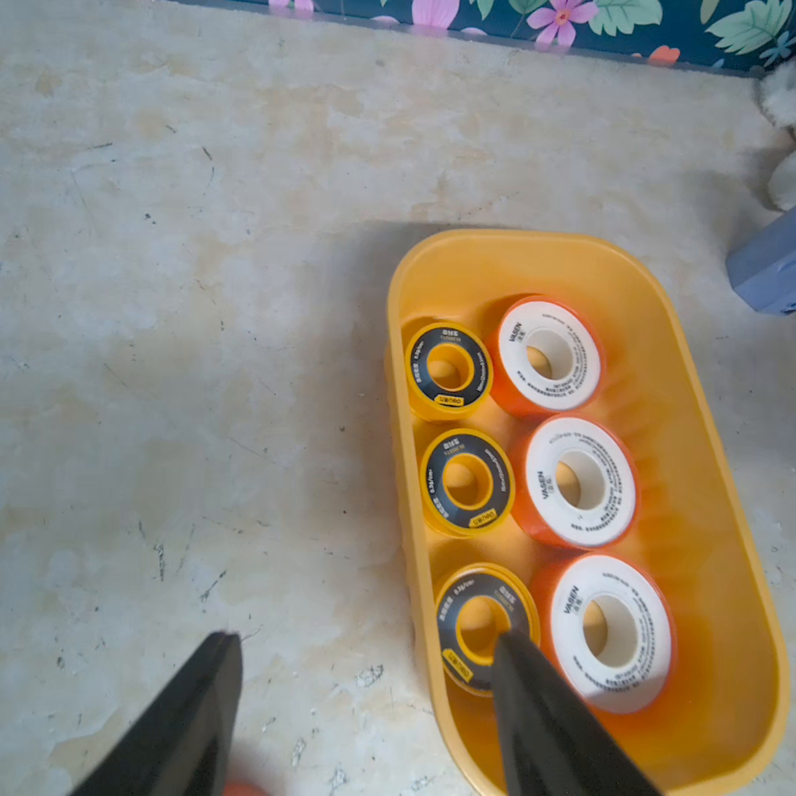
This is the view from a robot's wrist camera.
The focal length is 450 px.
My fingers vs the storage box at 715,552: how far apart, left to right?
Right: 16 cm.
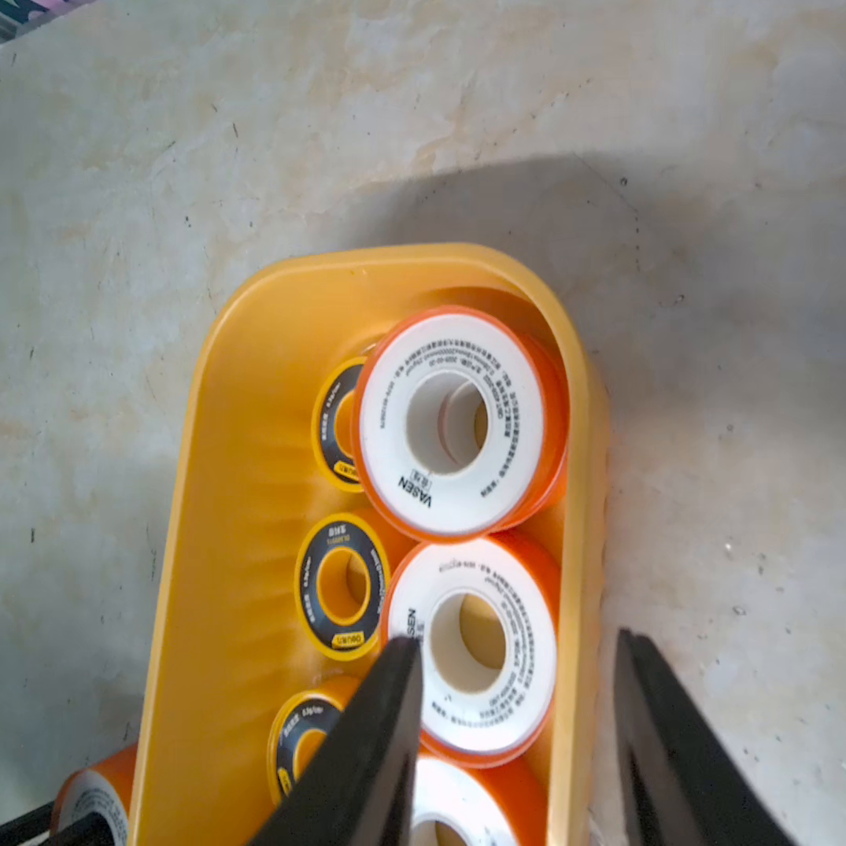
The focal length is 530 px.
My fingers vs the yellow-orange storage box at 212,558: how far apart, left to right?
Left: 11 cm.
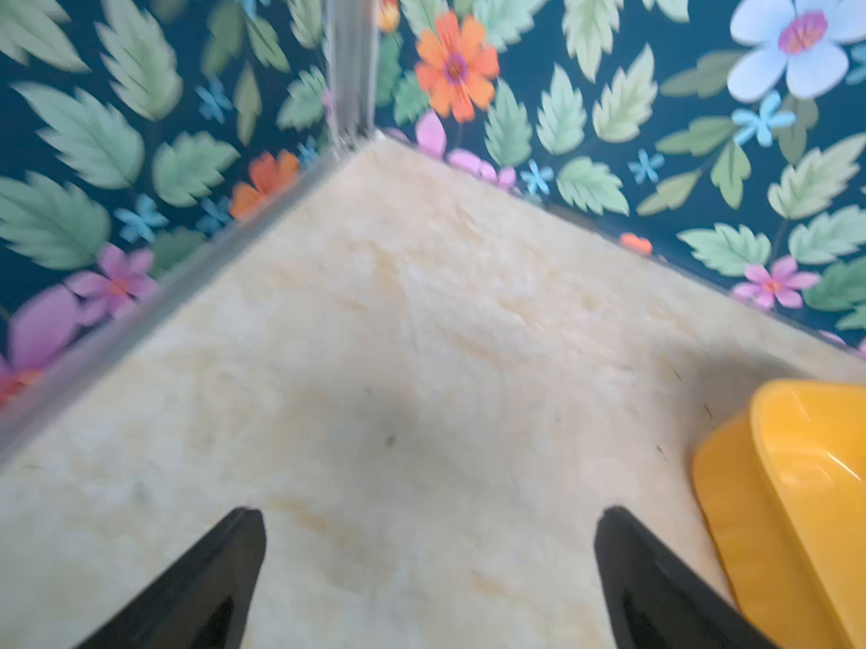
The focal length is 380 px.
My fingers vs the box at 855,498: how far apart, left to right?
Right: 30 cm.
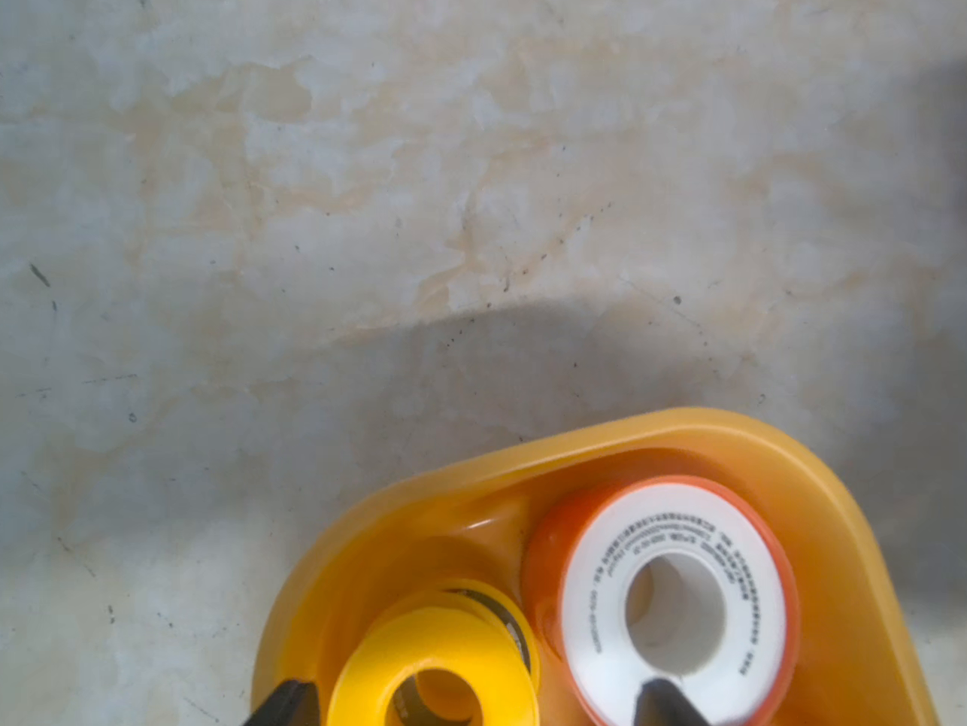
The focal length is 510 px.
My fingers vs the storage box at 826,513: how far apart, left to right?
Right: 9 cm.
